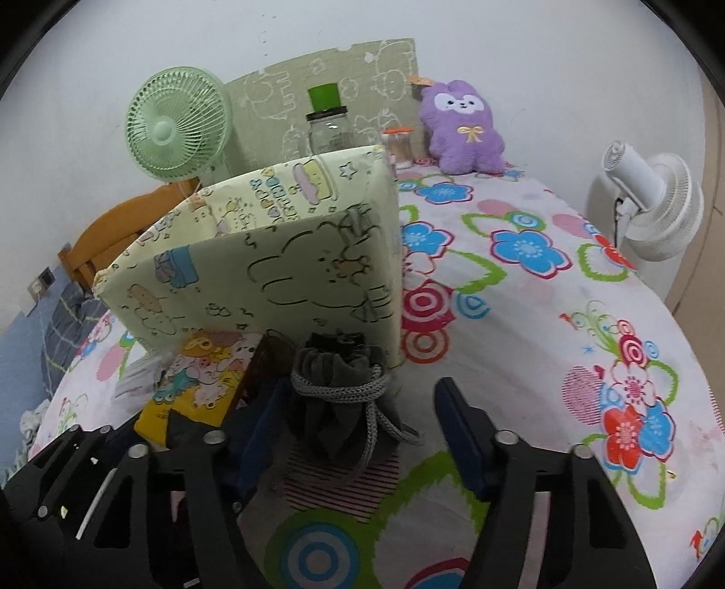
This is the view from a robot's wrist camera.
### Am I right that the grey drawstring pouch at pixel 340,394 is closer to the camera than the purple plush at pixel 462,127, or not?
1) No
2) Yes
2

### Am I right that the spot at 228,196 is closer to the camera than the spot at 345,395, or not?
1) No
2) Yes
1

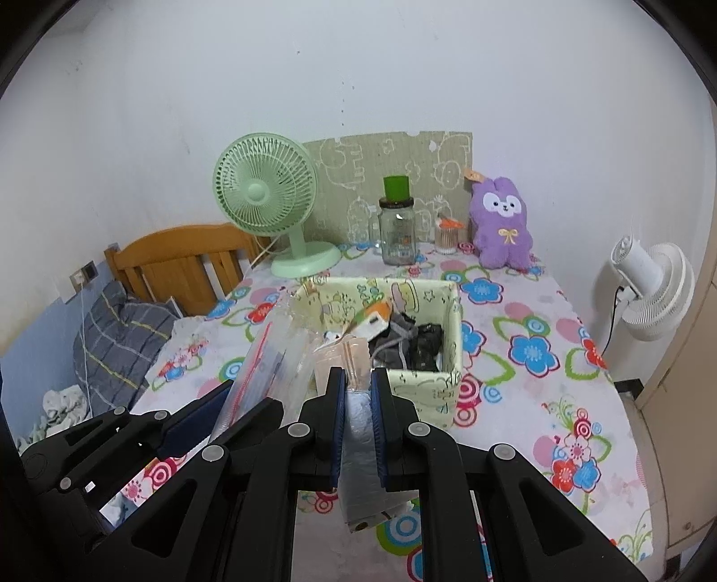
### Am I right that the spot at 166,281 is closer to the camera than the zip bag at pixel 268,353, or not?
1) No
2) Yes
1

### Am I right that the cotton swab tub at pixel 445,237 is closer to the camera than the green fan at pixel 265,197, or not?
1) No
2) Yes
1

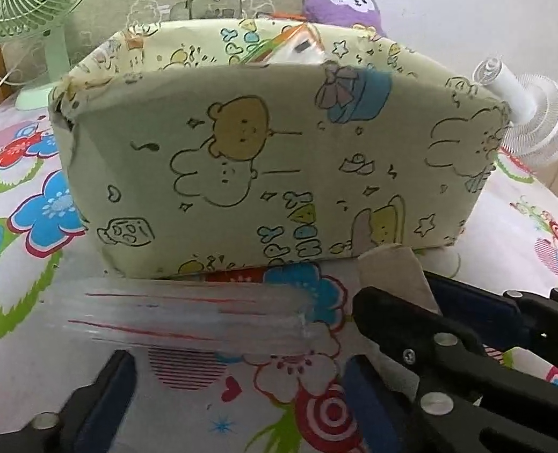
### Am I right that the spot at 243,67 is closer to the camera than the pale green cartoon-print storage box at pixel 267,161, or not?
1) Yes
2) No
1

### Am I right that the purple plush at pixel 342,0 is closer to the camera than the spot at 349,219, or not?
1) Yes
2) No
2

